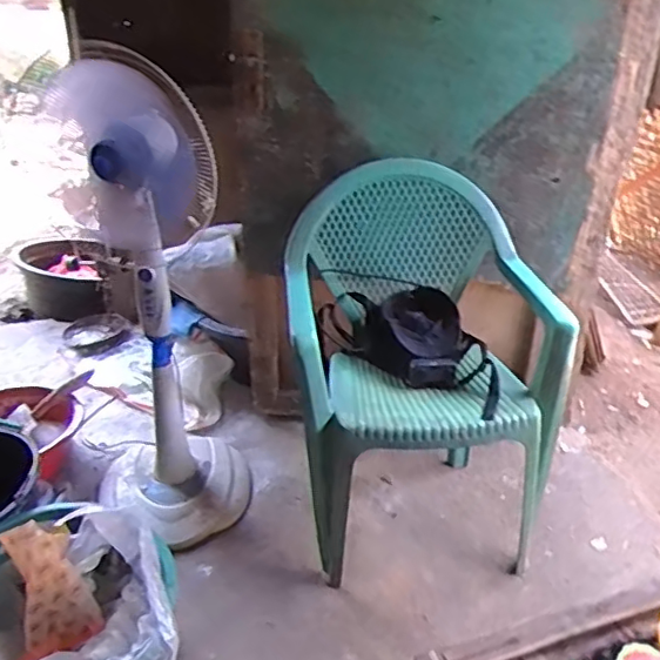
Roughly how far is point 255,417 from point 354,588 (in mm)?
656

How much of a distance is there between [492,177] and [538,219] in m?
0.163

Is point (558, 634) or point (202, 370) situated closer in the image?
point (558, 634)

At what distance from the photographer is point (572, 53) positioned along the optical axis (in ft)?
4.780

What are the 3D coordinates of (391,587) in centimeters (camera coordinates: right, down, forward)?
(13.8, 57.5, 149.0)

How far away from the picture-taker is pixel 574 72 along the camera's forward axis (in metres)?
1.474

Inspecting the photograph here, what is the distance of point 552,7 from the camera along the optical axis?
1.417m

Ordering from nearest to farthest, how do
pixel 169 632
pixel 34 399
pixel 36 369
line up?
1. pixel 169 632
2. pixel 34 399
3. pixel 36 369

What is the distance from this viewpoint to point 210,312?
2.073 meters

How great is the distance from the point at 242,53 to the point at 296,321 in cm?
65.4

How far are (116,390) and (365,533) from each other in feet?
3.147

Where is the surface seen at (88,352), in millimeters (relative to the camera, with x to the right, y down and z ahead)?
(-833, 79, 2304)

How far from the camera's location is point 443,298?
155.5 centimetres

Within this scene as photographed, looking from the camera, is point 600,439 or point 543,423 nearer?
point 543,423

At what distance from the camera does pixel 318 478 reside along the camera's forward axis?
139.4 cm

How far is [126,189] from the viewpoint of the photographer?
133.3 centimetres

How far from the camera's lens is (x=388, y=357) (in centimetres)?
149.9

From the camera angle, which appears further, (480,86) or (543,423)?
(480,86)

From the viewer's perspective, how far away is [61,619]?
126.6cm

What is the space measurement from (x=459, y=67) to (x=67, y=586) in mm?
1315

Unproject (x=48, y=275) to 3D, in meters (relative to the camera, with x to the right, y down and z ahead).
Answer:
(-1.143, -0.222, 2.712)

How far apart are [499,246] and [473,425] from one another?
19.90 inches

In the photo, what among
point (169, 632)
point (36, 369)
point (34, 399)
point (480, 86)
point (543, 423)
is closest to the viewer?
point (169, 632)
